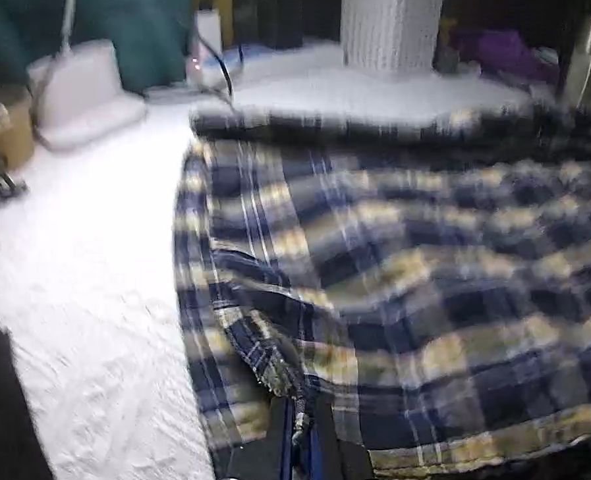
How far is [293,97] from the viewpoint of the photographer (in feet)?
1.291

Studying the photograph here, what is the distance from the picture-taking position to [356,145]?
28.5 cm

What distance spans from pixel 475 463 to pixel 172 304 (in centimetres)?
15.3

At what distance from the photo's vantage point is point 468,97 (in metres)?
0.431

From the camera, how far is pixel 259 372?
15.2cm

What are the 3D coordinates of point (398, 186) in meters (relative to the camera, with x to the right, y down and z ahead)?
(0.064, -0.035, 0.246)

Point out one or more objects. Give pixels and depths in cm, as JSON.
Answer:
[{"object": "white basket", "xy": [391, 27], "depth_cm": 41.3}, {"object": "white padded table", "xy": [94, 295], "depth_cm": 19.4}]

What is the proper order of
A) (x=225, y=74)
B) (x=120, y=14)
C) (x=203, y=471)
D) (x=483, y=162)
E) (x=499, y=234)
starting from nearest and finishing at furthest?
(x=203, y=471), (x=499, y=234), (x=483, y=162), (x=120, y=14), (x=225, y=74)

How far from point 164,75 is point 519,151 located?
0.361 m

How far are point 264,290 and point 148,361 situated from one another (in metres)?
0.063

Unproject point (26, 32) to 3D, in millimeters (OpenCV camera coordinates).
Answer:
(-260, -218, 293)

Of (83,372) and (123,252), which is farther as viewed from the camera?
(123,252)

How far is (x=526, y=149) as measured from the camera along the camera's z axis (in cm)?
27.5

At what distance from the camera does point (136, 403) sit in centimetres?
15.1

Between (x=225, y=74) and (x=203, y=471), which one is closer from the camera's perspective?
(x=203, y=471)

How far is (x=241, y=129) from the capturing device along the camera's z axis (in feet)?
0.907

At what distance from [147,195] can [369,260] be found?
156mm

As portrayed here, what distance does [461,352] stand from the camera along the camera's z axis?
5.77 inches
